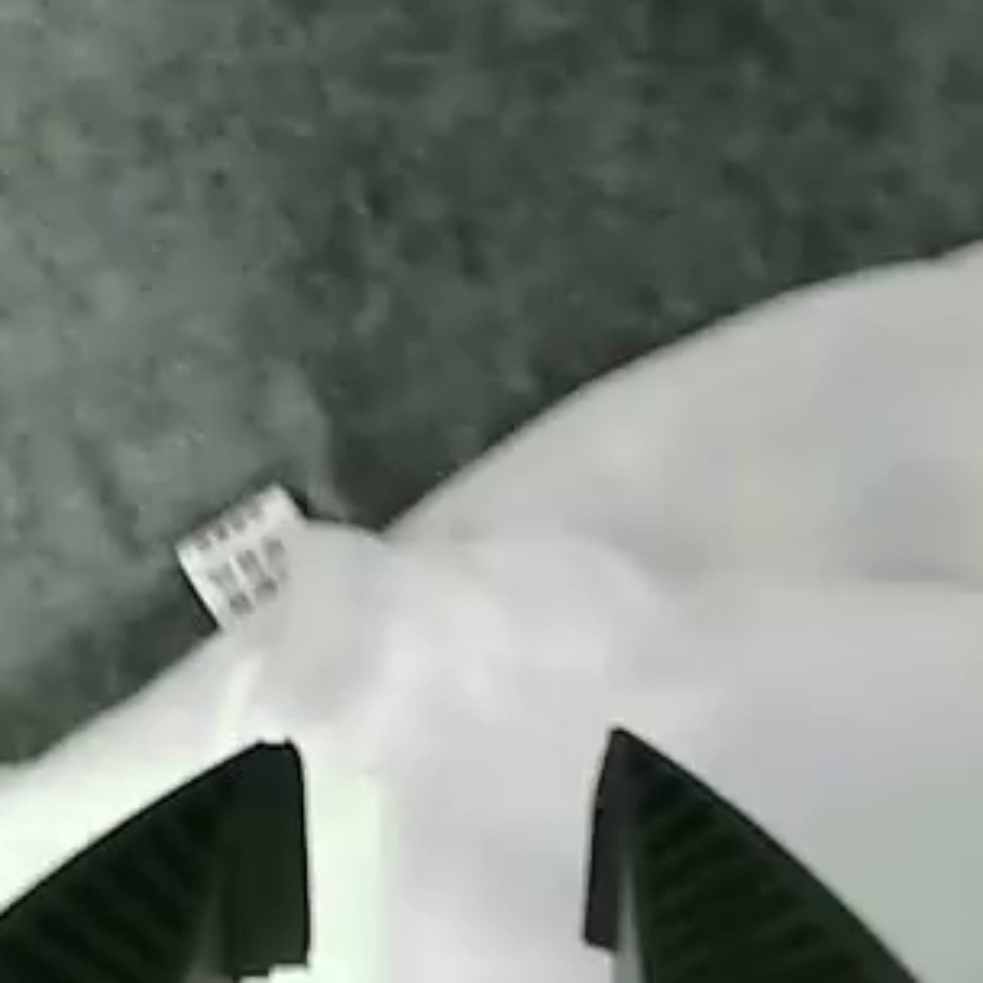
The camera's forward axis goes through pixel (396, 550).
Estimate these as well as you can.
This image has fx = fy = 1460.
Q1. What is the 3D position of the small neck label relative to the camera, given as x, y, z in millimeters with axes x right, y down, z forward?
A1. (-16, 1, 159)

